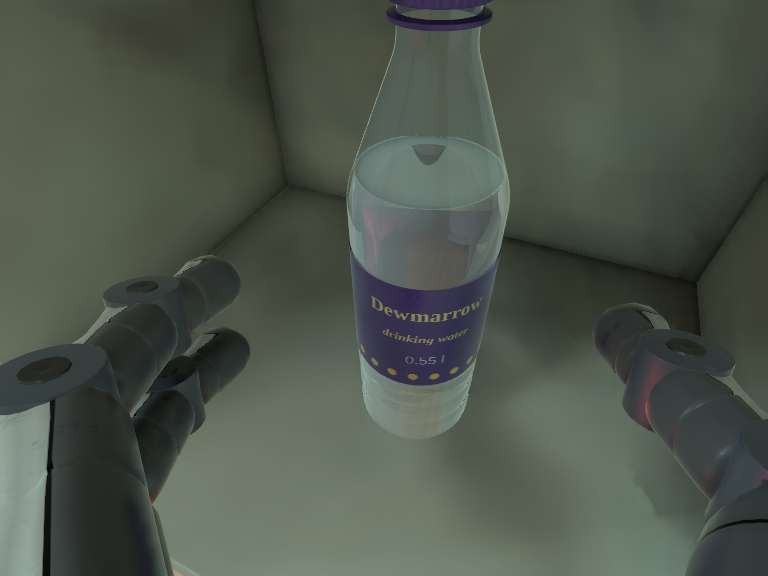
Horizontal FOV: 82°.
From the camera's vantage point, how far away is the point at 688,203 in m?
0.31

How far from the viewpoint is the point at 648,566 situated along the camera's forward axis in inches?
8.05

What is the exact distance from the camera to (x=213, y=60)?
1.060 feet

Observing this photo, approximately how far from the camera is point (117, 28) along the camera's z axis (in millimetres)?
254

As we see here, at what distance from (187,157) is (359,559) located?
28.7 cm

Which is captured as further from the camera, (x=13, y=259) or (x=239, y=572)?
(x=13, y=259)

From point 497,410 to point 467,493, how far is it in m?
0.05

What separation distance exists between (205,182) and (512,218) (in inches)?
9.93

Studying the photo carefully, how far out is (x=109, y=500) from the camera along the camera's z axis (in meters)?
0.05

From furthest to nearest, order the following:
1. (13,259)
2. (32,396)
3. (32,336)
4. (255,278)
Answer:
(255,278) → (32,336) → (13,259) → (32,396)

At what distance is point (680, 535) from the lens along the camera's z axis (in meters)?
0.21

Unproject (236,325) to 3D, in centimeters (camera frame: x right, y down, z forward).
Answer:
(-10.6, 2.7, 31.5)

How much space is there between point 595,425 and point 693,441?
0.19m

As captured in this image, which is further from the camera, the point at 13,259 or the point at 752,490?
the point at 13,259

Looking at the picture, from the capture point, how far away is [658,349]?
0.323 ft

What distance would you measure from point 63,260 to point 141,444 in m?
0.23

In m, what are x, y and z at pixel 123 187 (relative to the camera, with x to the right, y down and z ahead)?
(-0.169, -0.065, 0.285)

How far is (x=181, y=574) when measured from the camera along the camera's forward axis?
0.680 feet

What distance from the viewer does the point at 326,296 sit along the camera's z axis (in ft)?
1.10

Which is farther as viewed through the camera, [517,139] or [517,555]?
[517,139]

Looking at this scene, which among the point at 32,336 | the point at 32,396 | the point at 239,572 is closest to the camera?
the point at 32,396

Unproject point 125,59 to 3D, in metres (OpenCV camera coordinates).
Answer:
(-0.154, -0.137, 0.263)
